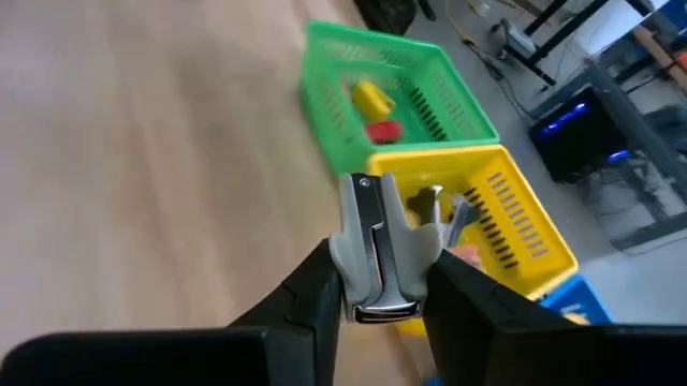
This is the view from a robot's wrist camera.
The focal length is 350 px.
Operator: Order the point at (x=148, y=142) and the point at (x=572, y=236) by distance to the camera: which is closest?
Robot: point at (x=148, y=142)
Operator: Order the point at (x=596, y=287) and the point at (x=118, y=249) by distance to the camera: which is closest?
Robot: point at (x=118, y=249)
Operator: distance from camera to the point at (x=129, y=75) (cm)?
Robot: 21.7
